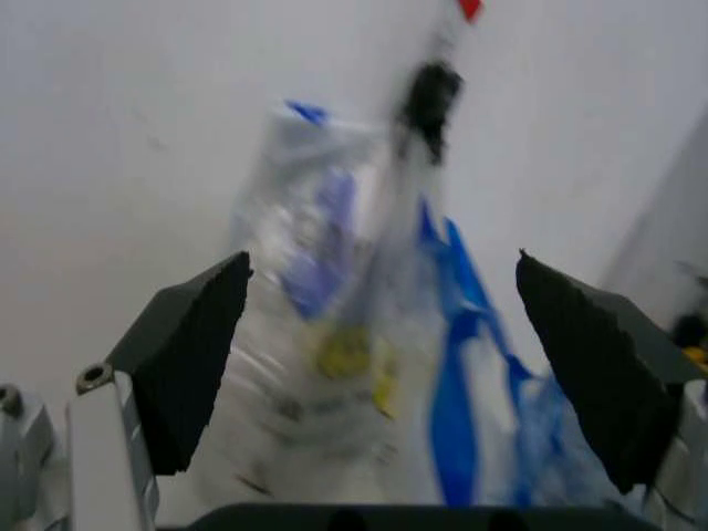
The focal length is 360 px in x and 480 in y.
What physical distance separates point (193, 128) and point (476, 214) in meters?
0.368

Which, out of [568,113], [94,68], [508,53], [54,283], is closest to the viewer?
[94,68]

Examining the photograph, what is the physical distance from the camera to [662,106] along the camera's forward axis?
0.561 m

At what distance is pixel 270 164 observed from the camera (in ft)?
1.186

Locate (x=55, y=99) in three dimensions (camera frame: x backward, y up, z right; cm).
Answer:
(-28.7, 10.3, -23.9)

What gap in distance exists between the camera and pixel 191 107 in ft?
1.070

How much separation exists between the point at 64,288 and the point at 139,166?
0.390 ft

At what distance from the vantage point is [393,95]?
0.392 meters

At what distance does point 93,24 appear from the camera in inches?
10.96

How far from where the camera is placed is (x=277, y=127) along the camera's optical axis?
35.2 centimetres

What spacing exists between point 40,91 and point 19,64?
0.016m

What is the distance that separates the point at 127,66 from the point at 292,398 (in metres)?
0.272

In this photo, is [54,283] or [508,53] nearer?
[54,283]

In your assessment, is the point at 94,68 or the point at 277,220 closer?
the point at 94,68

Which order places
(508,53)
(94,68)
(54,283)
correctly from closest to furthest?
(94,68), (54,283), (508,53)

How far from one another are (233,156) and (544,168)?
432mm

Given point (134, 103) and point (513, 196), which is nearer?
point (134, 103)

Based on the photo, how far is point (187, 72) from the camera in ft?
1.031

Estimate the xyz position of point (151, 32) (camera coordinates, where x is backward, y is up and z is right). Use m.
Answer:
(-0.294, 0.146, -0.166)

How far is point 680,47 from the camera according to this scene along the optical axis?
0.525m

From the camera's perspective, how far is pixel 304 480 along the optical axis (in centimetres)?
43.0

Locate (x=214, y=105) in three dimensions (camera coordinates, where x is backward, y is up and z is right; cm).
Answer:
(-33.2, 11.4, -12.8)

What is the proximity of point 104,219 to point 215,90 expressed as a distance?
0.139 meters
